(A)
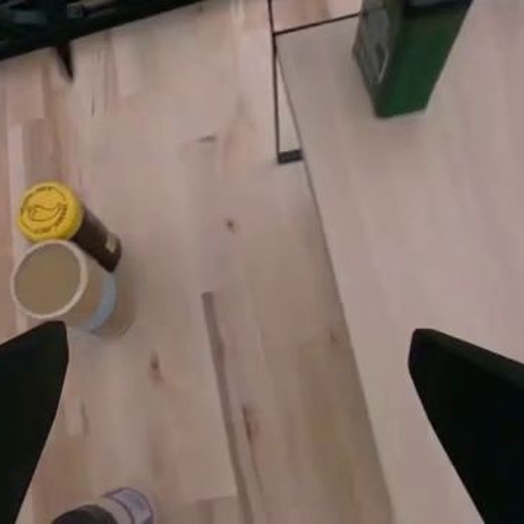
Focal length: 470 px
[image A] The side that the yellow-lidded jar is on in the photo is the left.
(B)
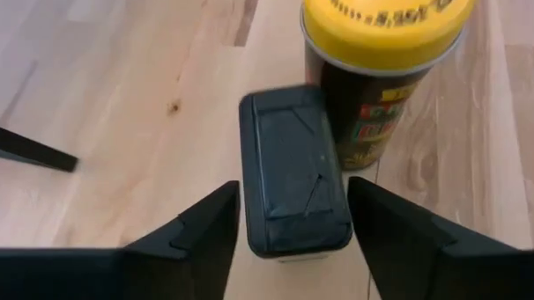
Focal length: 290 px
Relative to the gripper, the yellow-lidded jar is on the right.
